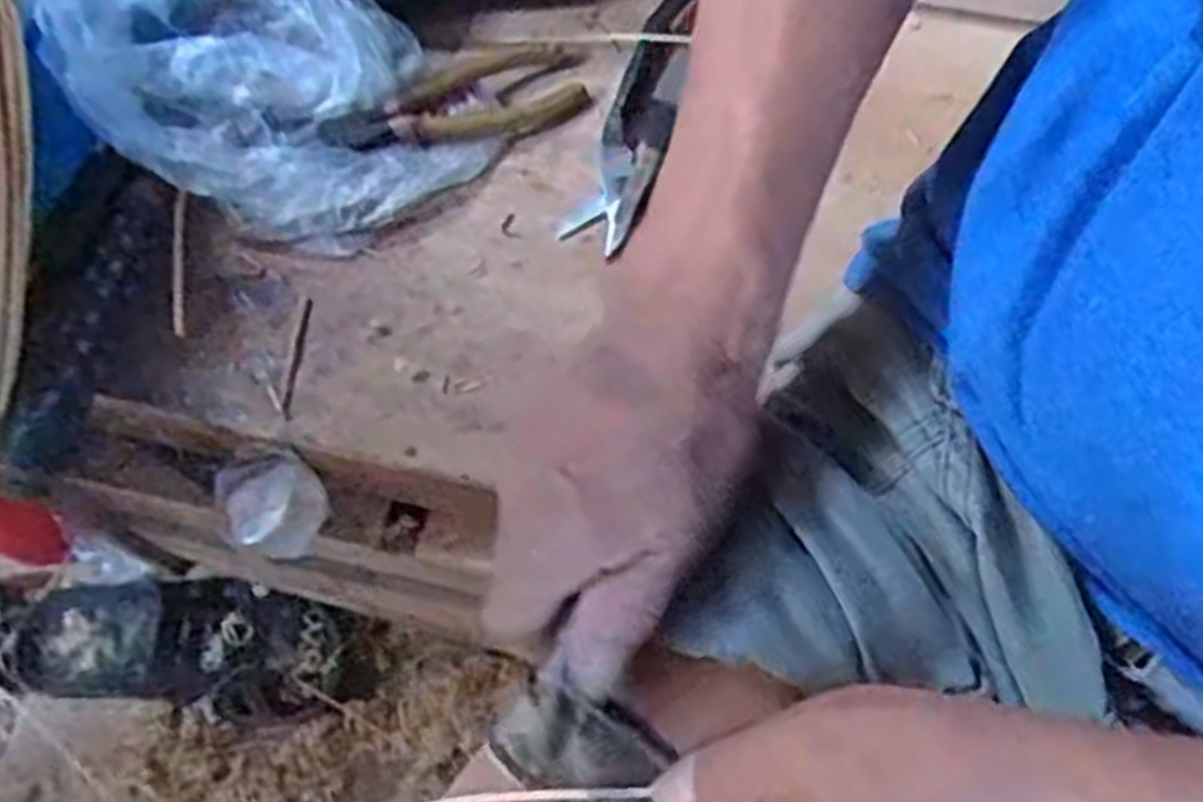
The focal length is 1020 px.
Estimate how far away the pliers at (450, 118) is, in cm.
59.3
